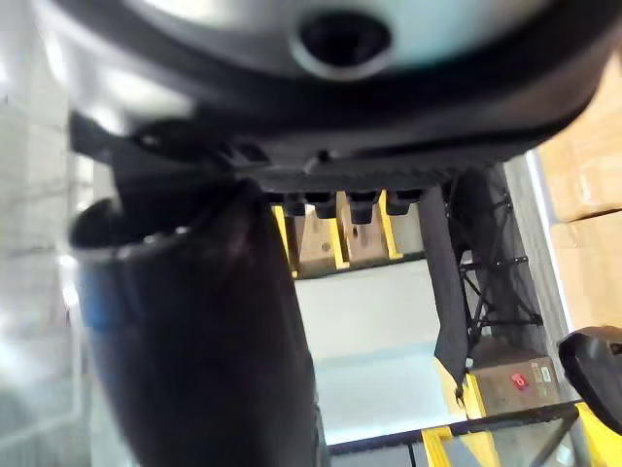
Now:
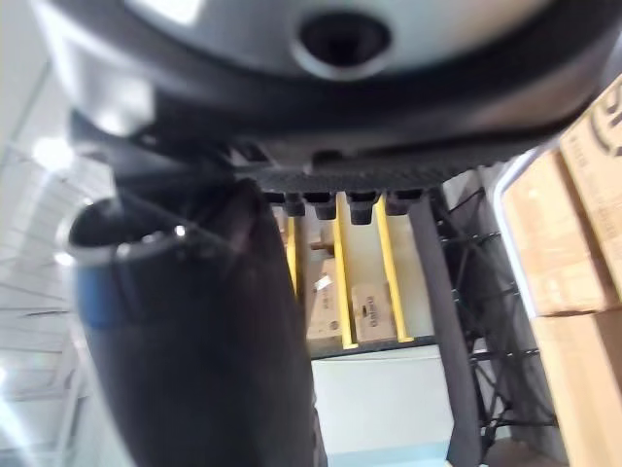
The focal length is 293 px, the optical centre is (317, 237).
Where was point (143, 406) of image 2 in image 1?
on the gripper
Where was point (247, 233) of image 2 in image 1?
on the gripper
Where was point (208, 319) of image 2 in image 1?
on the gripper
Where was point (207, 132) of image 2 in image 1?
on the gripper
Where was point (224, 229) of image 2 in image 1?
on the gripper
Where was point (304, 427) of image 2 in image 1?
on the gripper
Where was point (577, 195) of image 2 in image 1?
out of view
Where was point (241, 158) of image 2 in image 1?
on the gripper
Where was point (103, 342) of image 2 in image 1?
on the gripper
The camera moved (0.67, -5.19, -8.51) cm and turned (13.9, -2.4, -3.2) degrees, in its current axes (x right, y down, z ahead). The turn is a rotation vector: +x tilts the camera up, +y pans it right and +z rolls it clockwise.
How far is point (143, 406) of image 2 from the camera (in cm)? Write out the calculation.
Match in image 1: it moves with the camera, so can't triangulate
Depth by eye: about 5.2 cm
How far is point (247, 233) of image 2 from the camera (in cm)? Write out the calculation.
Match in image 1: it moves with the camera, so can't triangulate
Depth by eye: about 6.2 cm
